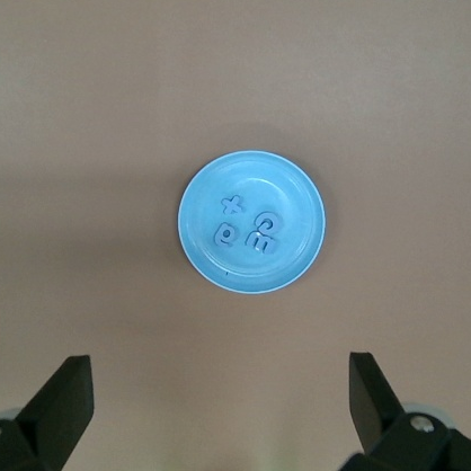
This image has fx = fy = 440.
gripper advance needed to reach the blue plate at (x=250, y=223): 44.3 cm
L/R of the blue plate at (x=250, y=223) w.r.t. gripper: right
